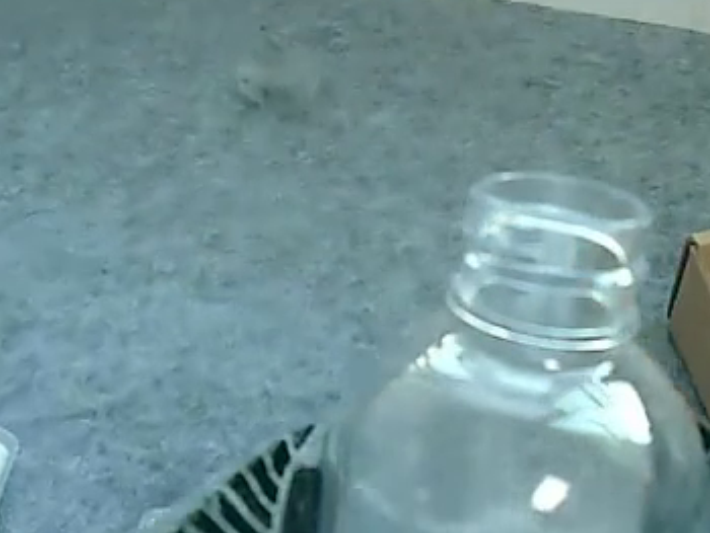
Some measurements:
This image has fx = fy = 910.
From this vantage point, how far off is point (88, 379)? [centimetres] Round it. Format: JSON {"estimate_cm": 31}
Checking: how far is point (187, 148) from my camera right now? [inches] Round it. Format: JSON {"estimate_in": 16}
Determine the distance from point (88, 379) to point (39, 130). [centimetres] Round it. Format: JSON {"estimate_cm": 14}
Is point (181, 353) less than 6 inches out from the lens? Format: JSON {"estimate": false}
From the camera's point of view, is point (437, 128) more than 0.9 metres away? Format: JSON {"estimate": false}
